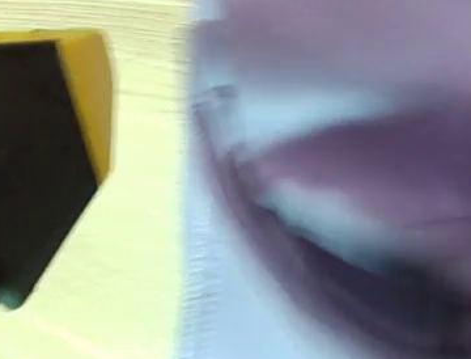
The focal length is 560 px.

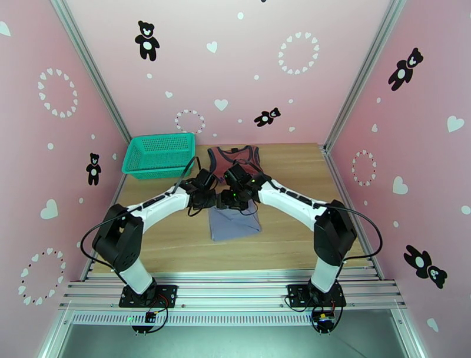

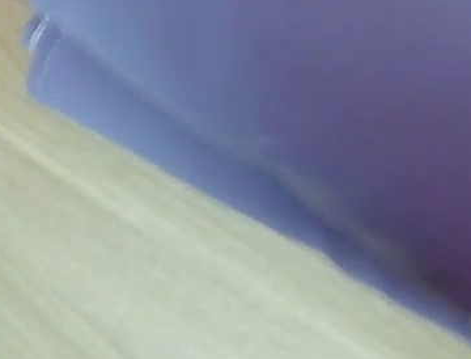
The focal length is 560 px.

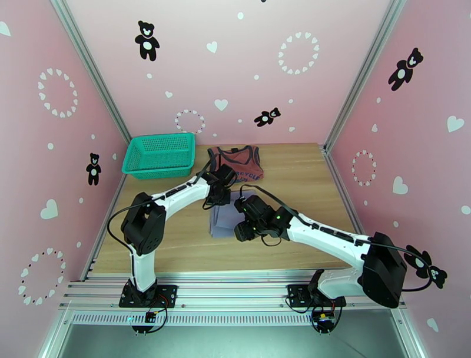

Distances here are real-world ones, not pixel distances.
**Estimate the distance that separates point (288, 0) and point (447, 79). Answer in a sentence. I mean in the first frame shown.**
Point (288, 0) and point (447, 79) sit about 5.6 centimetres from each other.

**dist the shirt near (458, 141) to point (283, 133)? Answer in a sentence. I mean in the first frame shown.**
A straight line from the shirt near (458, 141) to point (283, 133) would be 5.9 centimetres long.

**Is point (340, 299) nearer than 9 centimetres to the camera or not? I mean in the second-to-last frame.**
no

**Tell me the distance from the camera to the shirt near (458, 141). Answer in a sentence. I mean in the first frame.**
The distance between the camera and the shirt near (458, 141) comes out to 16.2 centimetres.

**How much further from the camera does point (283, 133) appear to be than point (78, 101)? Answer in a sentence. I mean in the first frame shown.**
Subtracting the depth of point (78, 101) from that of point (283, 133) gives 7.4 centimetres.

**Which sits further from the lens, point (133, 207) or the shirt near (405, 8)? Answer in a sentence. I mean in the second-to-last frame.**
Seen from the camera, of the shirt near (405, 8) and point (133, 207) the further one is point (133, 207).

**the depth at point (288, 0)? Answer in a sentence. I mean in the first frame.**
Point (288, 0) lies at roughly 17.0 centimetres from the camera.

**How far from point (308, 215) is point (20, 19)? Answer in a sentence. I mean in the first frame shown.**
A straight line from point (20, 19) to point (308, 215) would be 16.6 centimetres long.

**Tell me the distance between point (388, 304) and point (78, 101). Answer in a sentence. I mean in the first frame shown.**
As the crow flies, point (388, 304) to point (78, 101) is 13.2 centimetres.

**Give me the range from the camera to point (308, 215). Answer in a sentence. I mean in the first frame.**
In camera coordinates, point (308, 215) has a depth of 19.3 centimetres.

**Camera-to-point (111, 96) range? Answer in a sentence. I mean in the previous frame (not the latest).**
Point (111, 96) has a depth from the camera of 20.0 centimetres.

